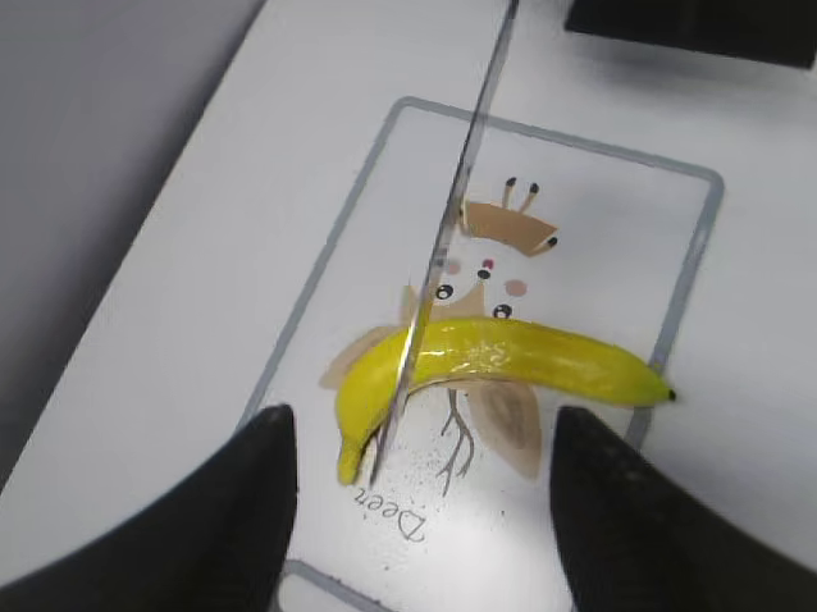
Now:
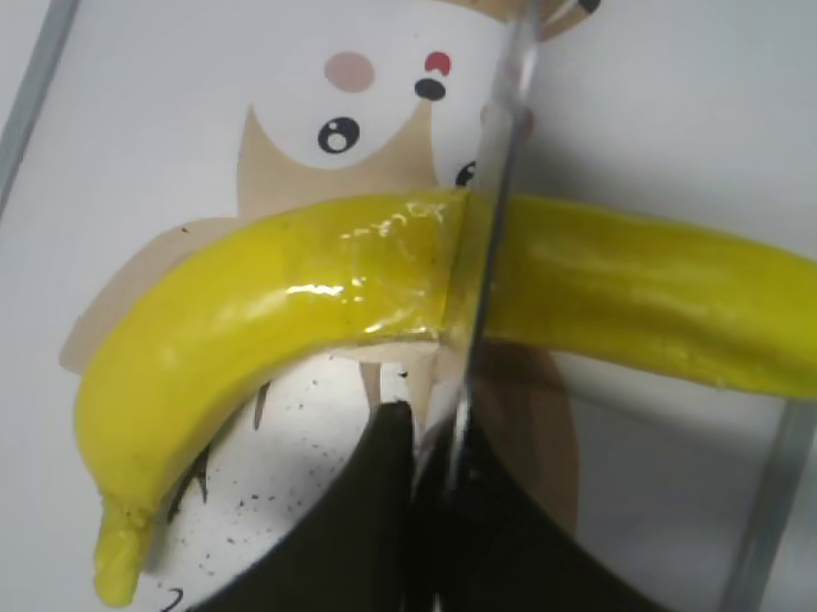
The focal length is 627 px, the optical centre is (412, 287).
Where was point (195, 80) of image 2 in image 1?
[393, 268]
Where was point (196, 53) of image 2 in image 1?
[394, 258]
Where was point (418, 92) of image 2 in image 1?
[478, 275]
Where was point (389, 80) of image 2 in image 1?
[466, 270]
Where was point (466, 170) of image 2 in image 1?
[497, 308]
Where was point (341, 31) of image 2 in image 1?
[449, 252]
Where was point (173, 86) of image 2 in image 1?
[384, 270]
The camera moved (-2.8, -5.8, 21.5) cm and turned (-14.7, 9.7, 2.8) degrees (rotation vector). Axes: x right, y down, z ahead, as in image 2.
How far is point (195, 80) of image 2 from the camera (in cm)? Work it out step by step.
Match in image 1: (393, 268)
Lens distortion: small
With the camera's turn undone = (393, 268) rotated by (14.7, -9.7, -2.8) degrees = (276, 103)
Shift in x = 276 − 195 = 81 px
Pixels from centre = 276 − 412 = -136 px
Depth = (focal length × move right − pixels from centre × move ahead) / shift = (627 × (-2.8) − (-136) × 21.5) / 81 = (-1755.6 − (-2924)) / 81 = 1168.4 / 81 = 14.4 cm
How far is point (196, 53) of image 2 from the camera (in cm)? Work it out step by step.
Match in image 1: (394, 258)
Lens distortion: small
With the camera's turn undone = (394, 258) rotated by (14.7, -9.7, -2.8) degrees = (277, 92)
Shift in x = 277 − 196 = 81 px
Pixels from centre = 277 − 412 = -135 px
Depth = (focal length × move right − pixels from centre × move ahead) / shift = (627 × (-2.8) − (-135) × 21.5) / 81 = (-1755.6 − (-2902.5)) / 81 = 1146.9 / 81 = 14.2 cm
